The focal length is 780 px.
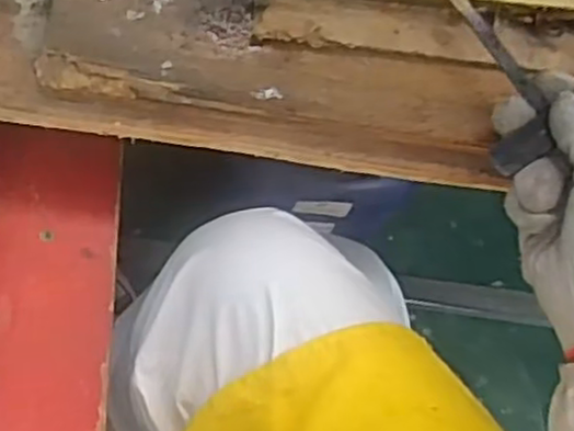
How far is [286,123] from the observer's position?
48.0 cm

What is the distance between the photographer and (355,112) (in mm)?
478

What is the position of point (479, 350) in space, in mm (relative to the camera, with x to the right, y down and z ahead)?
(275, 193, 1197)

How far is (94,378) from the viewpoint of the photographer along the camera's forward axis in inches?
20.13

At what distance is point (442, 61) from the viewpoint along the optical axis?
489 millimetres

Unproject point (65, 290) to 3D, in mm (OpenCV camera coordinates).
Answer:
(-151, 50, 522)

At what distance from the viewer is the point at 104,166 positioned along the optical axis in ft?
1.79

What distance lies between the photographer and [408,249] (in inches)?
49.87

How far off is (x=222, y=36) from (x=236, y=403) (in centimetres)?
21.9

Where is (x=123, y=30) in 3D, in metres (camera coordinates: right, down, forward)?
(-0.102, -0.115, 0.471)

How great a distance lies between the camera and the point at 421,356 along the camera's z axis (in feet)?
1.54

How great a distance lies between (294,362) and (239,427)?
0.05 metres

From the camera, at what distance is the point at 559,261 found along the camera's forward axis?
0.43 m

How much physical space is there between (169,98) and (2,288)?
0.18m

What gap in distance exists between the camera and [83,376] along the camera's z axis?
510 mm

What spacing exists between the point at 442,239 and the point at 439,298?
0.17 metres

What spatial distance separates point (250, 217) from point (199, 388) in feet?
0.35

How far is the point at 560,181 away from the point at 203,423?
0.791 ft
